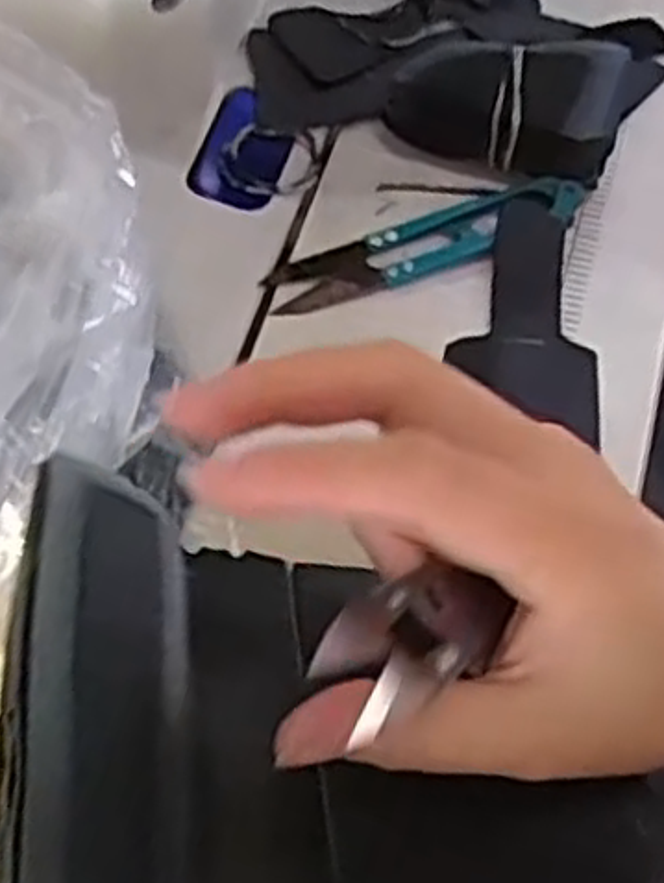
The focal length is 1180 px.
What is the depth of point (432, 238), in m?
0.360
